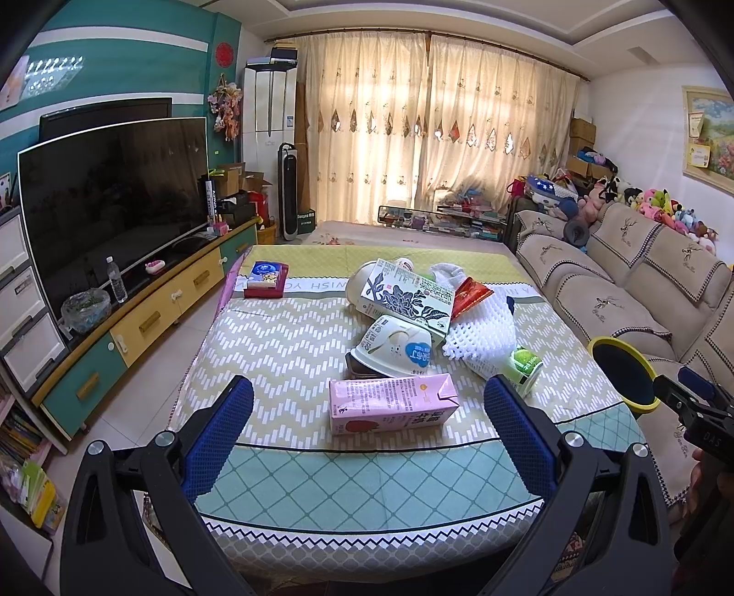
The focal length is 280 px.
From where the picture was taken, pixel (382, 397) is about 0.3 m away.
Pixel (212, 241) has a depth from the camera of 1.7 m.
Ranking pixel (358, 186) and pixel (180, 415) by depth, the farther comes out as pixel (358, 186).
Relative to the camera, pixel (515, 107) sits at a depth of 2.1 m.
